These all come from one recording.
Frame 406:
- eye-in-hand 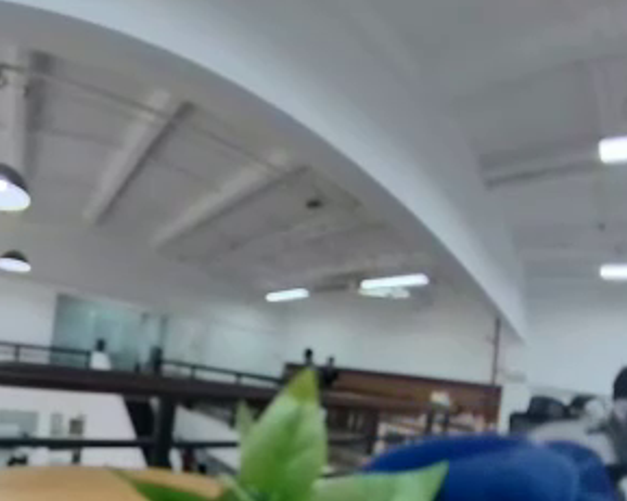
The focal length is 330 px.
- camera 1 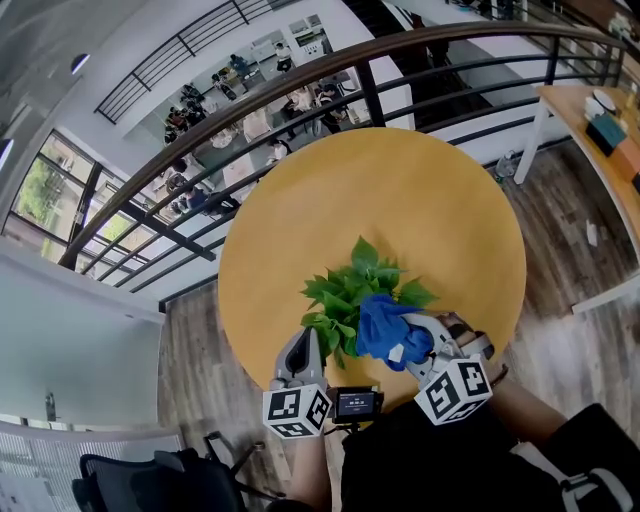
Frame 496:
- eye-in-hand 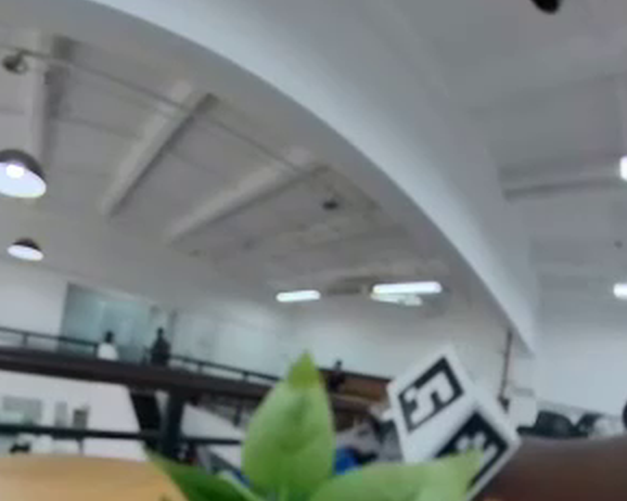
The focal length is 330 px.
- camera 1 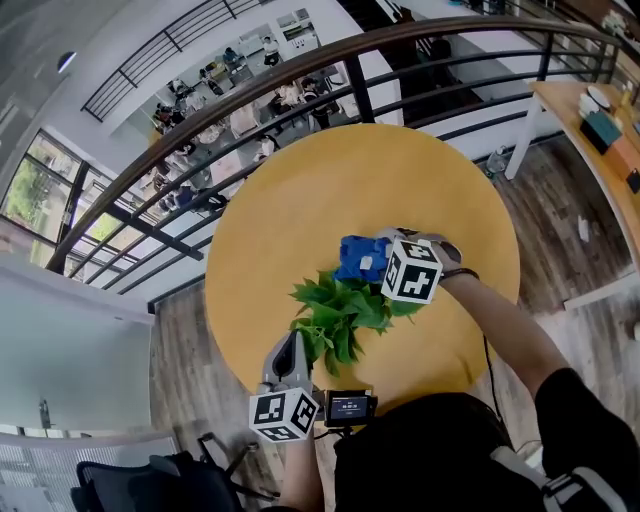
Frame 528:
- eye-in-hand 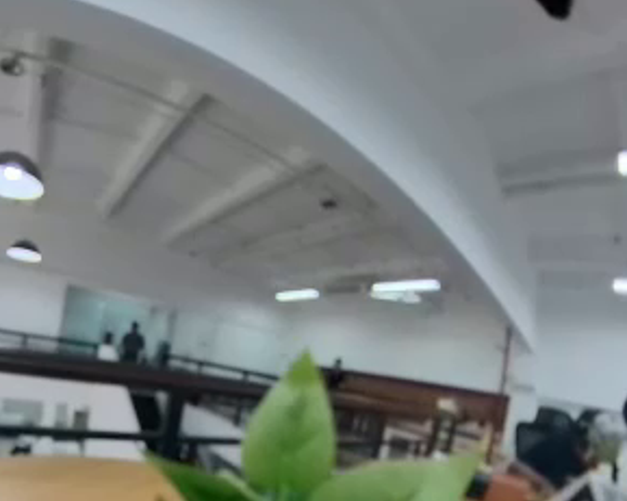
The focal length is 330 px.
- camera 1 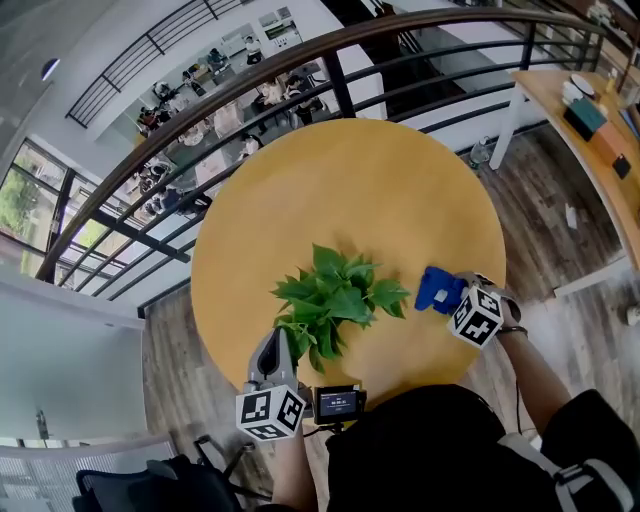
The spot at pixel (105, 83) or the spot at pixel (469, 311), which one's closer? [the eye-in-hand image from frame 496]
the spot at pixel (105, 83)

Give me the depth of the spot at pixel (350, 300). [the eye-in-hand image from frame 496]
about 7.70 meters

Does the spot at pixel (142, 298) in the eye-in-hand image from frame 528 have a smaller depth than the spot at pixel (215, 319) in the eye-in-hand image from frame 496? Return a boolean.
true

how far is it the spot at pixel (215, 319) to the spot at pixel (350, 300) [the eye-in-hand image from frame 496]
about 3.06 meters

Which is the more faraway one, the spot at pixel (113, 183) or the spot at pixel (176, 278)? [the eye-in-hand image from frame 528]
the spot at pixel (176, 278)

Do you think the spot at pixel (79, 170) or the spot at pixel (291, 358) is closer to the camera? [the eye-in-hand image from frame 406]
the spot at pixel (79, 170)

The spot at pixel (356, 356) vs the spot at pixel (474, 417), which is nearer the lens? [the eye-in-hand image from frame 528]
the spot at pixel (474, 417)

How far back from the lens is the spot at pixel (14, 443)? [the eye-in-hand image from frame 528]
about 4.64 meters

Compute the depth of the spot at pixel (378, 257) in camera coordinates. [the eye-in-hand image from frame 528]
about 6.38 meters

